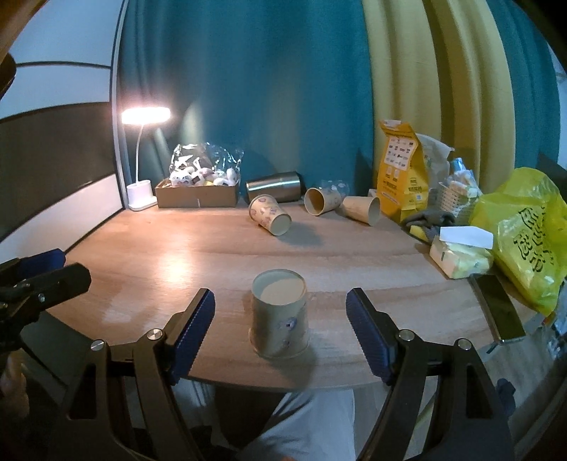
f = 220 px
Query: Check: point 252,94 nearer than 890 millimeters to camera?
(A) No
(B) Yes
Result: B
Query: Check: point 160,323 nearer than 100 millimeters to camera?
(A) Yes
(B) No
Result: B
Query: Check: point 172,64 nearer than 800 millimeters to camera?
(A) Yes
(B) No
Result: A
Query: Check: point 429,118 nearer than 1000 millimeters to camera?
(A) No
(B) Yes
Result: B
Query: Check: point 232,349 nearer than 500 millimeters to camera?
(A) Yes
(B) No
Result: A
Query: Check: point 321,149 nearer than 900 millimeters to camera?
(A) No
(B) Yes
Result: B
